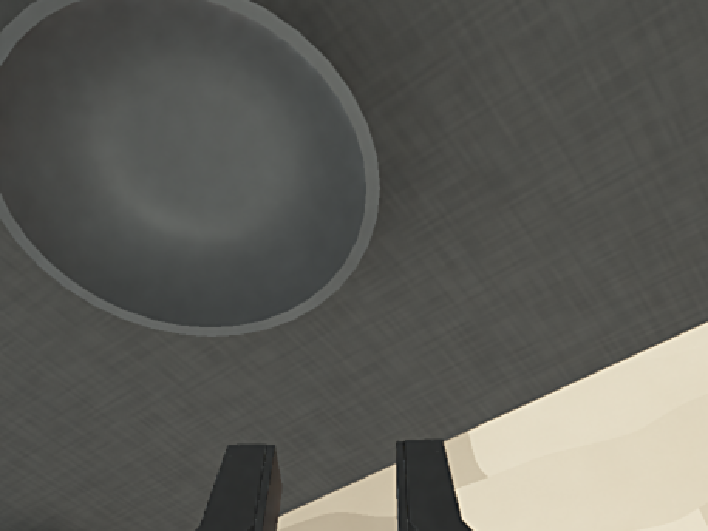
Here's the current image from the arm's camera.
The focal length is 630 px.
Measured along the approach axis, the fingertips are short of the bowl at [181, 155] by two inches.
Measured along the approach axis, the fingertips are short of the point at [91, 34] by two inches.
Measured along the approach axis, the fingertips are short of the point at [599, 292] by two inches.
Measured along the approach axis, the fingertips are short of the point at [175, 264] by two inches.
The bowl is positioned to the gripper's left.
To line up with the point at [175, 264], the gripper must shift left.
